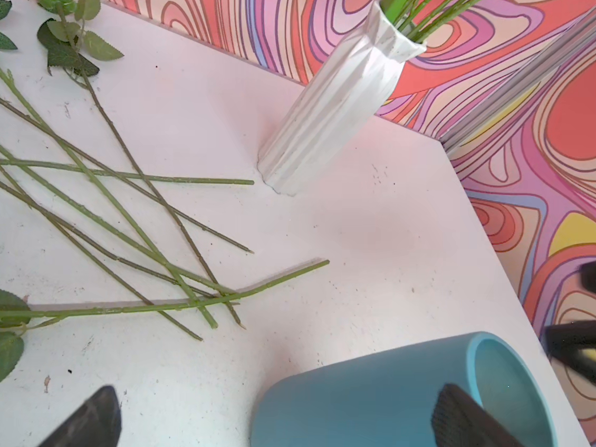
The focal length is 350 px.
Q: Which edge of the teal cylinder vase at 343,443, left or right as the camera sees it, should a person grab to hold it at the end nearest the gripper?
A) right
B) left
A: B
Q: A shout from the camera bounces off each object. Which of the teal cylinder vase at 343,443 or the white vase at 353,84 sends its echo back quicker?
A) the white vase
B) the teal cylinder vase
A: B
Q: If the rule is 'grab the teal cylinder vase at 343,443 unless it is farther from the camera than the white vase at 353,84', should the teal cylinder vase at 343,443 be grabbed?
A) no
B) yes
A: B
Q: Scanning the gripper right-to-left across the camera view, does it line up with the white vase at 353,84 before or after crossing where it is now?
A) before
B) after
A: A
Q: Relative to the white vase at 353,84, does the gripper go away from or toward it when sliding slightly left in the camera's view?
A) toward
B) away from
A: B
